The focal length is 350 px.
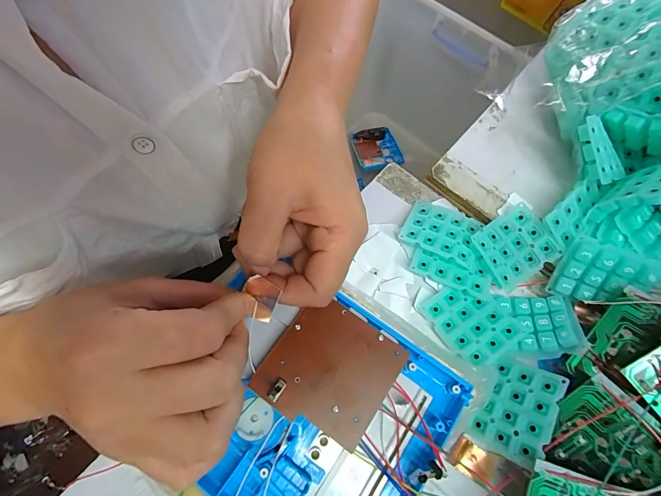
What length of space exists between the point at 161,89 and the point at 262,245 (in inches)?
3.90

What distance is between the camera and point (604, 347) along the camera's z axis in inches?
9.16

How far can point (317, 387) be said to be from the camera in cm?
21.3

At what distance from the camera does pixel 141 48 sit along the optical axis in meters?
0.170

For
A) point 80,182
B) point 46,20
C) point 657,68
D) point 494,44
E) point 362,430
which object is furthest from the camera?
point 494,44

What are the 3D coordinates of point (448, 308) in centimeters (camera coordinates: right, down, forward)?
(8.9, 4.5, 26.4)

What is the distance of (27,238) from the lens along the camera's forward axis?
0.182 metres

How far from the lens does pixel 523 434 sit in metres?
0.217

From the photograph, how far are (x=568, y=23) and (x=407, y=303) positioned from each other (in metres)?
0.274

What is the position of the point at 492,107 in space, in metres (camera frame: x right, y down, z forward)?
(0.153, -0.133, 0.331)

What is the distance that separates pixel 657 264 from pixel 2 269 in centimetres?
41.1

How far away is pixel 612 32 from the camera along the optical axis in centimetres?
27.0

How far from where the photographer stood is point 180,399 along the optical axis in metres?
0.147

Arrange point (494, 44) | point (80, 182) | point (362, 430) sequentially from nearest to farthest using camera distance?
point (80, 182) → point (362, 430) → point (494, 44)

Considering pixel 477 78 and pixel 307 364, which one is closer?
pixel 307 364

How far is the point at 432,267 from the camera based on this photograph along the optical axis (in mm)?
269

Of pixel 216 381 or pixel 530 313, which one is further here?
pixel 530 313

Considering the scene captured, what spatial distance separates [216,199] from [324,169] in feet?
0.280

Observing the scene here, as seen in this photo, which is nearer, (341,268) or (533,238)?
(341,268)

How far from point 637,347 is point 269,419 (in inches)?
9.44

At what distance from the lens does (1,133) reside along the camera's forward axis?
5.95 inches

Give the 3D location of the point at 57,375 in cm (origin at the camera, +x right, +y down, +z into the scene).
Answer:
(-11.2, 5.3, 14.4)
